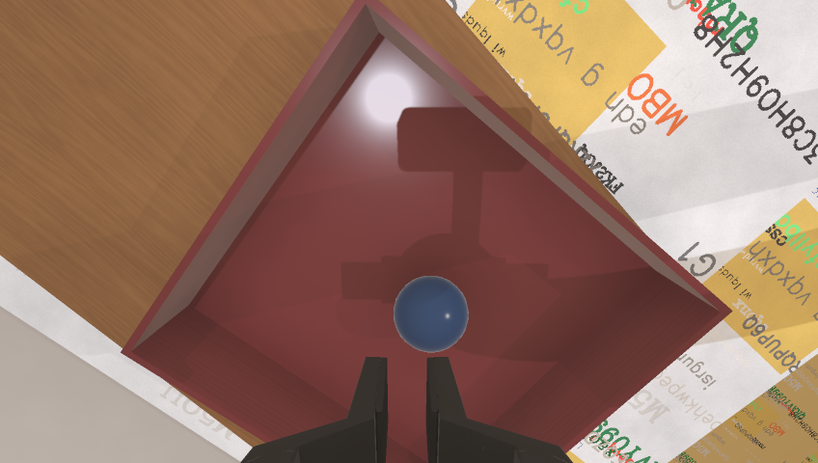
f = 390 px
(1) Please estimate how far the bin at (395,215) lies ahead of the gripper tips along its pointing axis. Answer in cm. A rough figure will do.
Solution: 13 cm.
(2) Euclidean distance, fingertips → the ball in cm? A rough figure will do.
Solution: 9 cm.
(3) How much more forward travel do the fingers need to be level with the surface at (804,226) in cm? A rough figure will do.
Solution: 13 cm.
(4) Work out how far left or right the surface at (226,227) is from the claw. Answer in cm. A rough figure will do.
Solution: Left by 9 cm.
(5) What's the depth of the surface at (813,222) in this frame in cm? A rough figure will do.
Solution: 23 cm.
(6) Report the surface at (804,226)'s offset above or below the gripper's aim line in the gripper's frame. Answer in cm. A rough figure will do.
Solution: Up by 1 cm.
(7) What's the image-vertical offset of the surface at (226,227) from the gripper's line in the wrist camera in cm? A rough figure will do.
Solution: Up by 2 cm.
